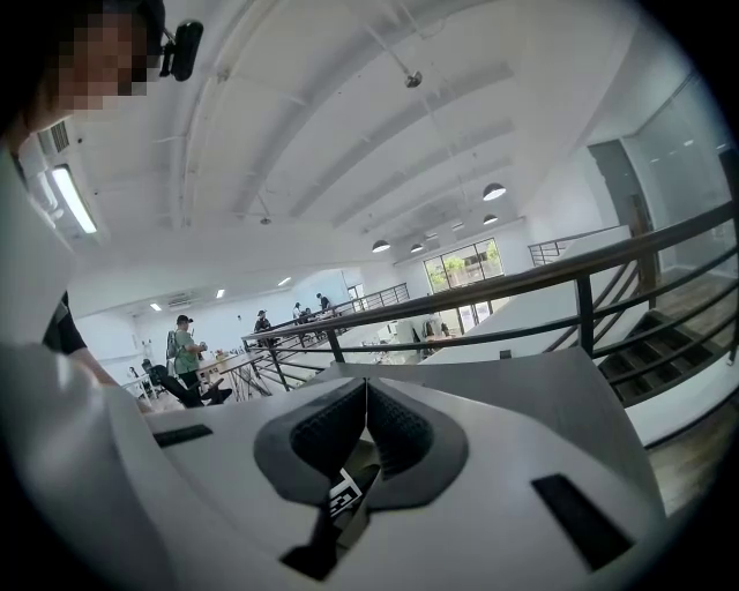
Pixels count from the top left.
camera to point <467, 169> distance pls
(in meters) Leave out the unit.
3.928

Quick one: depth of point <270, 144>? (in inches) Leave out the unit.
81.6

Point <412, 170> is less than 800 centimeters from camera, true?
Yes.

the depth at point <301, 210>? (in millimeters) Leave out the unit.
4296

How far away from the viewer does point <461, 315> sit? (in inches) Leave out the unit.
321.1

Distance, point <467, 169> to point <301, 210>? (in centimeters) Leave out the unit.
475.8

